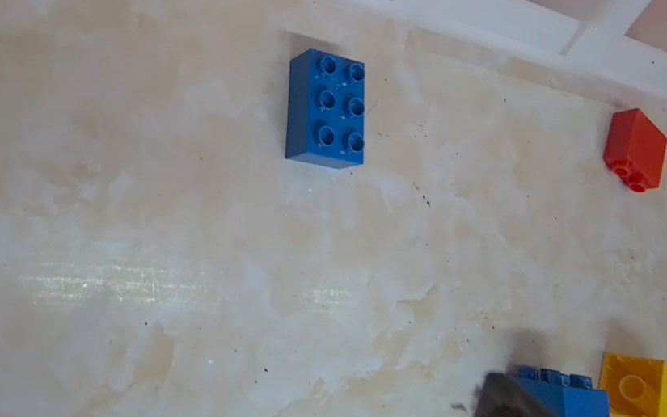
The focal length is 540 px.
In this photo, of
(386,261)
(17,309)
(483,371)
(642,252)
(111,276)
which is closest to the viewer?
(17,309)

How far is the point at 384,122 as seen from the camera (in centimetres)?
30.2

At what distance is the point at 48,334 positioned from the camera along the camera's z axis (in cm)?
19.9

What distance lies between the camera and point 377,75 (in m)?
0.302

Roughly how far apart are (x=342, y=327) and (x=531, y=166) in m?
0.164

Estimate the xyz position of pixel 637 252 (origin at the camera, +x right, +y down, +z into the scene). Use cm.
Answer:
(18.7, 2.0, 41.1)

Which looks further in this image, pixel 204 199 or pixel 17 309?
pixel 204 199

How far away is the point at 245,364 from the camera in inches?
9.67

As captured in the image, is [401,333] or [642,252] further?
[642,252]

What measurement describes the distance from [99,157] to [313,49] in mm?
111

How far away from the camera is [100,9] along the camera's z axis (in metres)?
0.214

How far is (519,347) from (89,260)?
0.778 feet

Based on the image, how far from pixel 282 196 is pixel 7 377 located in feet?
0.436

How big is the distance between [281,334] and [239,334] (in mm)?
21

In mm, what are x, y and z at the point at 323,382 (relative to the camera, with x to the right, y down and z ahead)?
(-8, 70, 268)

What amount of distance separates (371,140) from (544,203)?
0.129 metres

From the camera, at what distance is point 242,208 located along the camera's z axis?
9.80 inches

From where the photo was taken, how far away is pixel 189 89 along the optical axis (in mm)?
237

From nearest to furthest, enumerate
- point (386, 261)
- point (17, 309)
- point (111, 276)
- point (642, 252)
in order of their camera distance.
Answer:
point (17, 309) < point (111, 276) < point (386, 261) < point (642, 252)

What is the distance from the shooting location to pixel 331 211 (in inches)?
10.93

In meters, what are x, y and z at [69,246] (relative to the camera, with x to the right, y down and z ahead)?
(-0.104, 0.015, 0.204)

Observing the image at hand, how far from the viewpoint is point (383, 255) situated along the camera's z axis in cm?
29.4

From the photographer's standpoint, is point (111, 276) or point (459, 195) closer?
point (111, 276)
